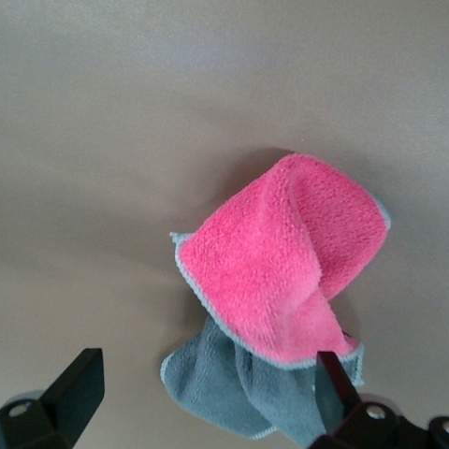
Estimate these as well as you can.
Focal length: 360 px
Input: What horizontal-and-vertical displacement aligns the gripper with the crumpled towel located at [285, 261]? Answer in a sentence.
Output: Shift it 3.4 cm right and 4.1 cm up.
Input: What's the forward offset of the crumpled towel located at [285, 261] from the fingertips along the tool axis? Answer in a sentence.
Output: It's 1.4 cm.
